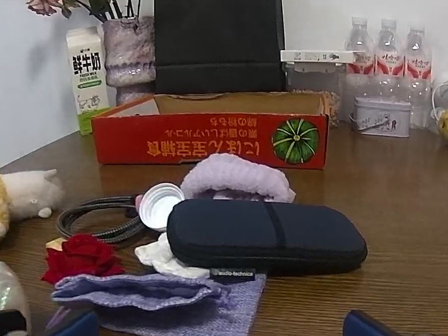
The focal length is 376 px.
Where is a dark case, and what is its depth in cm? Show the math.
Pixel: (262, 239)
Edges: (166, 228), (367, 247)
Apparent size = sqrt((367 - 166)^2 + (247 - 228)^2) = 202 px
Actual size: about 14.2 cm
Depth = focal length * actual size / apparent size = 376 * 14.2 / 202 = 26.4 cm
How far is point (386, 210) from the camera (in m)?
0.35
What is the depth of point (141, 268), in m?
0.28
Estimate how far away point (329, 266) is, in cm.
25.2
